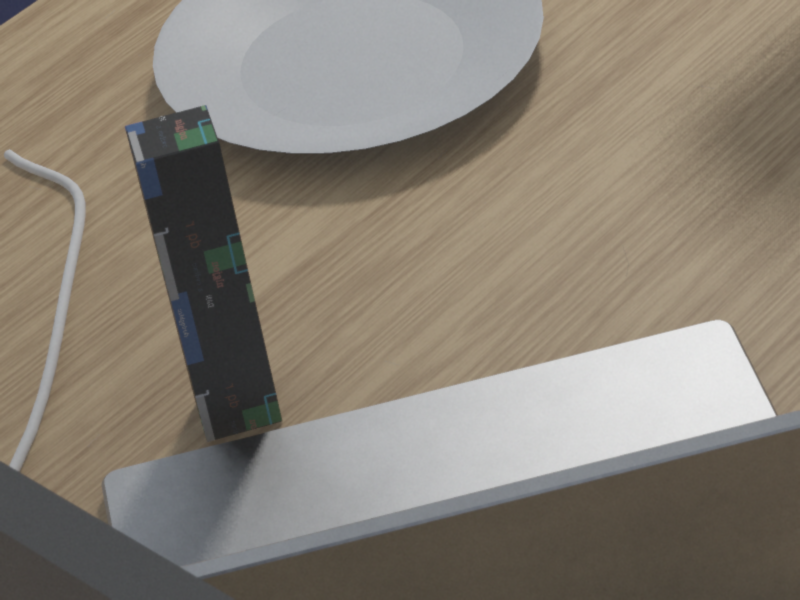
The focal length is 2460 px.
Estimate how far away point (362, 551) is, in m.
0.98
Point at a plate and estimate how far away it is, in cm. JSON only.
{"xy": [339, 66], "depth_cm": 159.8}
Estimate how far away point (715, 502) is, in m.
1.02
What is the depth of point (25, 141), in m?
1.59
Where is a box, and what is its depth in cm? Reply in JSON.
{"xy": [205, 270], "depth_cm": 127.5}
